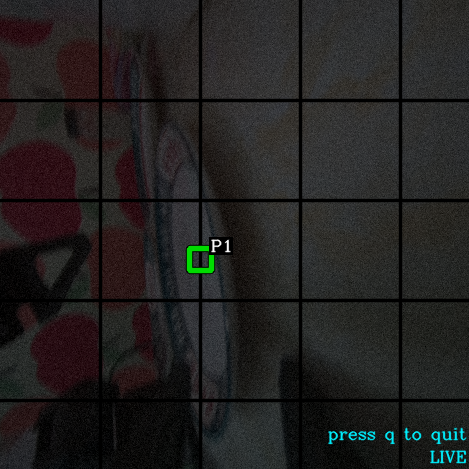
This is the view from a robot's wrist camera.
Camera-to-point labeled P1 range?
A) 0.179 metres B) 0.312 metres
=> A
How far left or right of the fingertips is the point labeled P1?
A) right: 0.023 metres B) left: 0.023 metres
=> B
